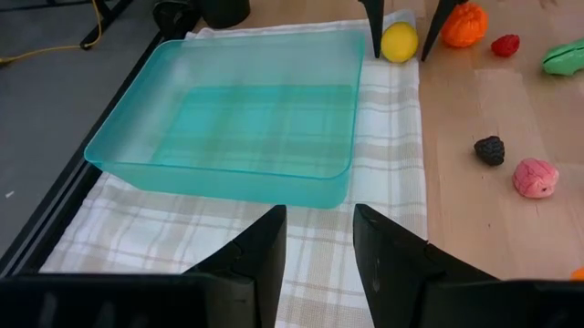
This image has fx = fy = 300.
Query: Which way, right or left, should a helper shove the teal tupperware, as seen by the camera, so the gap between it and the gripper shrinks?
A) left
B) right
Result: B
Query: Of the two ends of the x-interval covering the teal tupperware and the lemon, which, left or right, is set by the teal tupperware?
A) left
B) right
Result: A
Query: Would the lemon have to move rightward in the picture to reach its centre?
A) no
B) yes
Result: A
